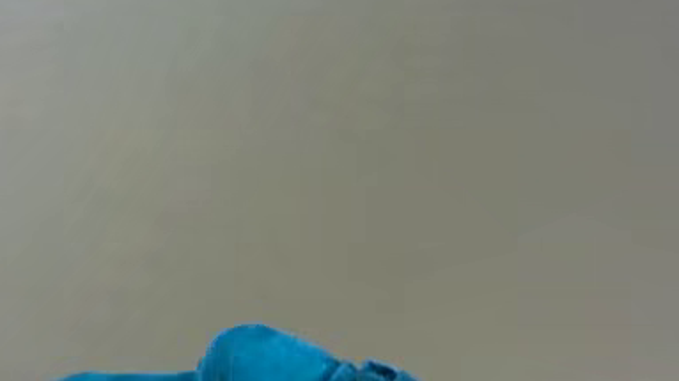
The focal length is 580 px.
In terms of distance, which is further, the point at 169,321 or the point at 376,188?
the point at 169,321

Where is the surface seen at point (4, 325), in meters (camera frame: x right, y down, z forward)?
(-0.260, 0.104, 0.420)

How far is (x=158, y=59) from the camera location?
1.138ft

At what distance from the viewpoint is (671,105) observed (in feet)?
1.092

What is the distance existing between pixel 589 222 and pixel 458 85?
11.7cm

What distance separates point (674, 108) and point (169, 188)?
0.302 meters

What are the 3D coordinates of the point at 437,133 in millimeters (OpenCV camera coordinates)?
(56, -33, 348)

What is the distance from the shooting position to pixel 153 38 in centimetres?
34.2

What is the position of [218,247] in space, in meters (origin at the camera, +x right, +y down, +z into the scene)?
(-0.082, 0.039, 0.384)

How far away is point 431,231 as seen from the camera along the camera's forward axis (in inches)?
14.49

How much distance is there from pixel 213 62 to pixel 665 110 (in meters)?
0.257

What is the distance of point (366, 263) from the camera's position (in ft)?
1.244

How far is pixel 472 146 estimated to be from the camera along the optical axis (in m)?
0.348

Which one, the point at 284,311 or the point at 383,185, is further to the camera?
the point at 284,311

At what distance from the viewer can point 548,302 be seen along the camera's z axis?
1.242 ft

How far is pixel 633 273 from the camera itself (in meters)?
0.368

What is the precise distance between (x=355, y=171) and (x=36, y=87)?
21.1cm

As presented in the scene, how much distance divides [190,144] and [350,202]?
10.8 centimetres

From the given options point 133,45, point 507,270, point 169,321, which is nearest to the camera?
point 133,45

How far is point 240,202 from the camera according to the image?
0.372m

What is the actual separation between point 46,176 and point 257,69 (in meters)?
0.166

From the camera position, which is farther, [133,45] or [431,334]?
[431,334]

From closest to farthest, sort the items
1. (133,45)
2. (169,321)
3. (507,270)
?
1. (133,45)
2. (507,270)
3. (169,321)
